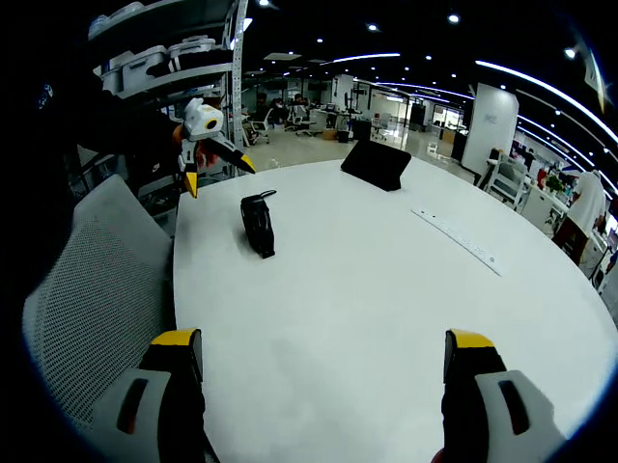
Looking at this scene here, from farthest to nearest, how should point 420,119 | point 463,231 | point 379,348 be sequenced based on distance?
1. point 420,119
2. point 463,231
3. point 379,348

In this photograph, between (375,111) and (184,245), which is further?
(375,111)

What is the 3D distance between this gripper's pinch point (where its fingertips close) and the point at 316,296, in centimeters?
17.2

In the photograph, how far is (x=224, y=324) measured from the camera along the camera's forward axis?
245 millimetres

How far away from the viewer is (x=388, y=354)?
21.9cm

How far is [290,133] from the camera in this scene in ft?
17.510

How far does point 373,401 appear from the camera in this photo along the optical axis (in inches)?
6.70

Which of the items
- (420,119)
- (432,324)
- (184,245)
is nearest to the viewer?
(432,324)

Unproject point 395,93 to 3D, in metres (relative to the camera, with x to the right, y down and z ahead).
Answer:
(2.543, -4.615, 5.038)

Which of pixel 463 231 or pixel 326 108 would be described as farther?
pixel 326 108

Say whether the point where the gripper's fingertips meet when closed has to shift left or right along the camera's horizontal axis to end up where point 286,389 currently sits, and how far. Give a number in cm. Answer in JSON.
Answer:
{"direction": "left", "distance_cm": 3.8}

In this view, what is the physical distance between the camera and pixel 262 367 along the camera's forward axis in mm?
203

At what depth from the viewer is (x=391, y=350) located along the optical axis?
0.733ft

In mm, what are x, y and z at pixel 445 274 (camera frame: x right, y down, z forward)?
(247, 73, 330)

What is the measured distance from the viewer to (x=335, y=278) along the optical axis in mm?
325

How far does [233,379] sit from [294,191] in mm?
491

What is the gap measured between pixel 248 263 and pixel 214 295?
0.279 feet

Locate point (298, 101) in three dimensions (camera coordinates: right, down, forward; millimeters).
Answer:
(-533, -4126, 5279)

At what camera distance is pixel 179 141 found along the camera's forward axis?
306 millimetres

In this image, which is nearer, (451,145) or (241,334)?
(241,334)

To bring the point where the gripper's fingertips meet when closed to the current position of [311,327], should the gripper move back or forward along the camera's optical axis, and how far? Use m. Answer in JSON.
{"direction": "forward", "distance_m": 0.128}

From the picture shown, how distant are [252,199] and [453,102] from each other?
7.303 meters

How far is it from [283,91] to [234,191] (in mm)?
6623

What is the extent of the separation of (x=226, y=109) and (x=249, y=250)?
1.445 m

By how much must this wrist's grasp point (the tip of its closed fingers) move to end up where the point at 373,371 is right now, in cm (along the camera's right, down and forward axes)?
(6.5, 10.2, 7.6)

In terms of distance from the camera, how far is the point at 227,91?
117.1cm

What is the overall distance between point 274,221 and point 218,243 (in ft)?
0.438
